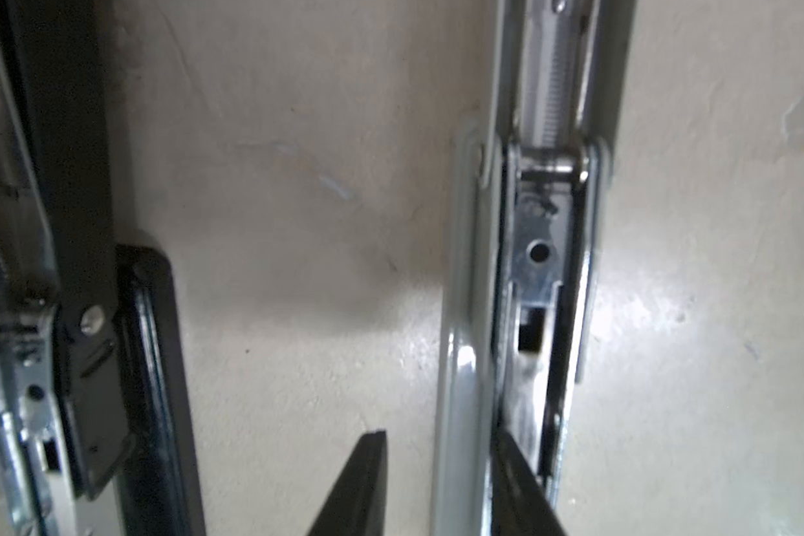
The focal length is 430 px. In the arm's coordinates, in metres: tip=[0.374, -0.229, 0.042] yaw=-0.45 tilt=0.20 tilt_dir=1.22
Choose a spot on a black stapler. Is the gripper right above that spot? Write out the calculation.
Black stapler: pixel (39, 238)
Where the gripper would land: (432, 375)
Offset right in the picture ≈ -0.076 m
Offset up in the picture ≈ 0.047 m
Picture right, in the arm's axes = (cos(yaw), sin(yaw)) = (cos(-0.45), sin(-0.45)) = (0.900, -0.435)
Picture up, in the arm's axes = (-sin(yaw), cos(yaw)) = (0.435, 0.900)
Move = offset right × picture right + offset up × picture up = -0.076 × (0.900, -0.435) + 0.047 × (0.435, 0.900) = (-0.048, 0.075) m
New position = tip + move = (0.374, -0.229) + (-0.048, 0.075) = (0.326, -0.154) m
Distance to move = √((-0.048)² + 0.075²) = 0.089 m
Lined up (within 0.02 m)? 0.089 ≥ 0.02, so no
